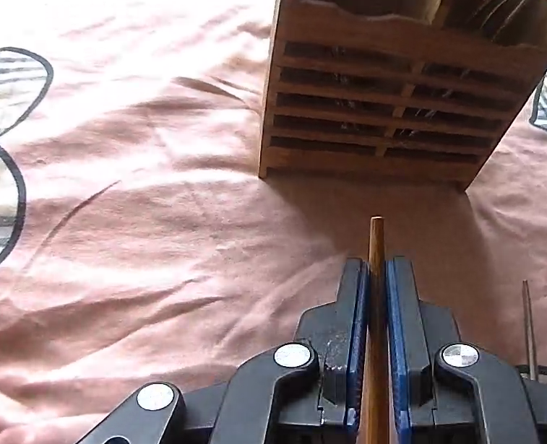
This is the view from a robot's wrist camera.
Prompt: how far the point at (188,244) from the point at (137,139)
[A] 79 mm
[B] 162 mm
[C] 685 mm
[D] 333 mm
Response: [A]

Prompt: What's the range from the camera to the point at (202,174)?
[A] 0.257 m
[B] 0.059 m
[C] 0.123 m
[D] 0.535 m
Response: [A]

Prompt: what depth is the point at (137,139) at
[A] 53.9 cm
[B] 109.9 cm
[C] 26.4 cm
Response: [C]

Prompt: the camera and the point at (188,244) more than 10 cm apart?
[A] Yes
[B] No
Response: [A]

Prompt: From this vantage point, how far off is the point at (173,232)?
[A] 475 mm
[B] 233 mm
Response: [B]

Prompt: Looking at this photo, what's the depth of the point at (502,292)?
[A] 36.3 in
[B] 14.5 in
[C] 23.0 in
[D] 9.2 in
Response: [D]

